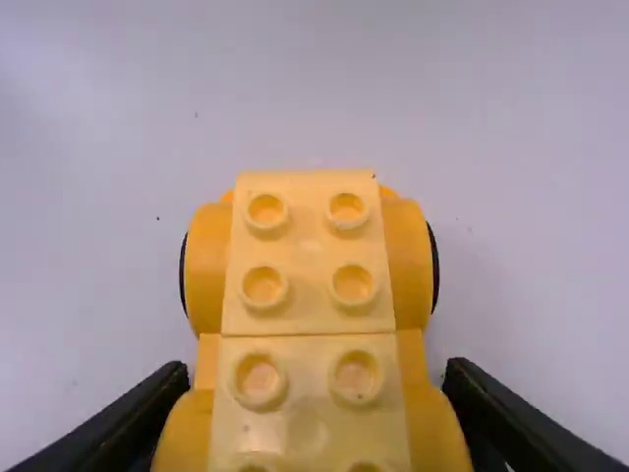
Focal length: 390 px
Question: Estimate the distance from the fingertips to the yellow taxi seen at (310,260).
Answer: Roughly 1.5in

